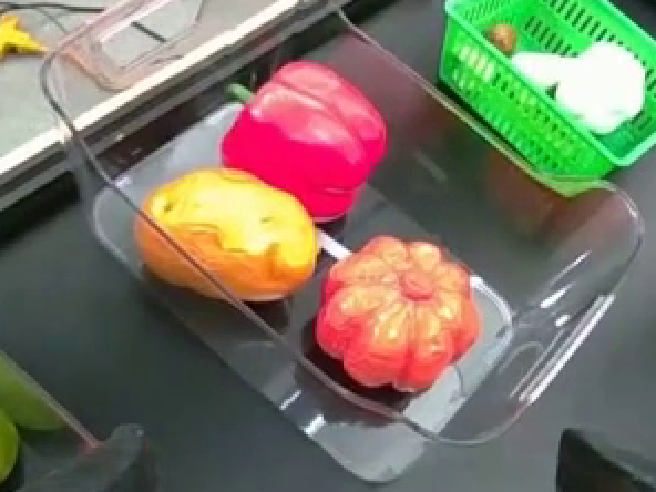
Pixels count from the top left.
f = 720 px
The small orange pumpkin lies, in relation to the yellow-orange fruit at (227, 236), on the right side of it in the image.
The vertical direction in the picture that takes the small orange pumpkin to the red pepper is up.
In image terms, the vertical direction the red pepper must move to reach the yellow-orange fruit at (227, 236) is down.
